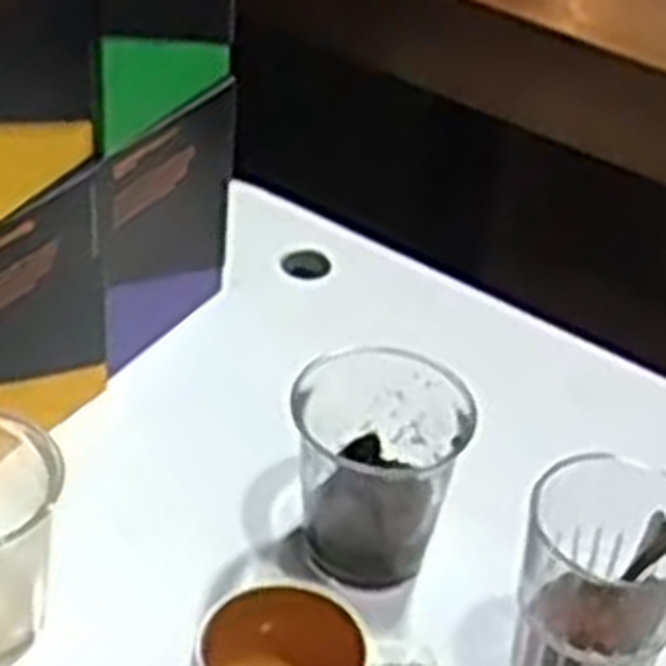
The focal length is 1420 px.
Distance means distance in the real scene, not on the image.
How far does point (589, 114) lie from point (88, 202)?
362 millimetres

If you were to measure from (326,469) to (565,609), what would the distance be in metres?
0.16

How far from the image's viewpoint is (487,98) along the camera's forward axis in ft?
3.30

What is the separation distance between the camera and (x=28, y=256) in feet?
2.39

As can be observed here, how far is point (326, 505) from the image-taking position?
0.76 m

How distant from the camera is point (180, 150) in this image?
82.8 centimetres

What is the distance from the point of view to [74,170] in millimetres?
747

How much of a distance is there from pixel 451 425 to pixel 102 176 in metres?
0.23

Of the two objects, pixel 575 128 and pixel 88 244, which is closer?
pixel 88 244

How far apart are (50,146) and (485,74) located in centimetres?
37.5

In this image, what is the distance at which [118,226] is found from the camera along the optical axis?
804mm

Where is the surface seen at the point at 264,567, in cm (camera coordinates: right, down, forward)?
(-3.7, 12.5, 76.5)

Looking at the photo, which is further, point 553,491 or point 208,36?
point 208,36

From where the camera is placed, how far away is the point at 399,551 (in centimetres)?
75.5

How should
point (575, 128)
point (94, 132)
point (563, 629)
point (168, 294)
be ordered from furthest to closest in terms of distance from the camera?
point (575, 128) → point (168, 294) → point (94, 132) → point (563, 629)

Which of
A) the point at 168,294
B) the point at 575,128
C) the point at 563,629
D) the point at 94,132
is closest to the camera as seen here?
the point at 563,629

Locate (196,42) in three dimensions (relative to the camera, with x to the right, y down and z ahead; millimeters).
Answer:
(-77, -165, 799)

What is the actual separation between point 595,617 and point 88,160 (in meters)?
0.35

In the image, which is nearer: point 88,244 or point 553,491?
point 553,491

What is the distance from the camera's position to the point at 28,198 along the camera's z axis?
71.6cm

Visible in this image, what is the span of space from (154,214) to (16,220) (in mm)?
130

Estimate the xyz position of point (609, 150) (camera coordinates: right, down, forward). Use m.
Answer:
(0.187, -0.124, 0.965)

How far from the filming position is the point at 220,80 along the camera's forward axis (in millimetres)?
838
